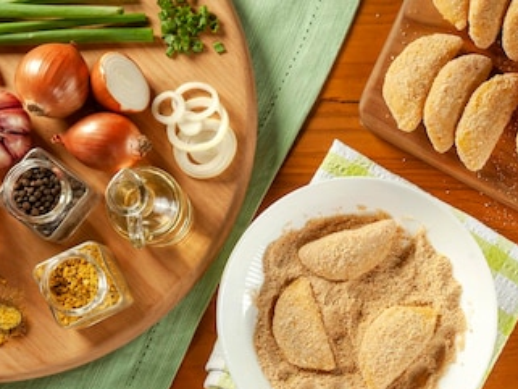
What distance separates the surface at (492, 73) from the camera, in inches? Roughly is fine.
45 in
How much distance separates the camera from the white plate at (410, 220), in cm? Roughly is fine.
110 cm
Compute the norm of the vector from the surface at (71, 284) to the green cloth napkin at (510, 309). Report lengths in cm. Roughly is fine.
34 cm
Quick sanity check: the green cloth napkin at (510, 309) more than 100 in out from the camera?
No
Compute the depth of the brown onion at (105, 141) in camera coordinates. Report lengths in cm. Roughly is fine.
107 cm
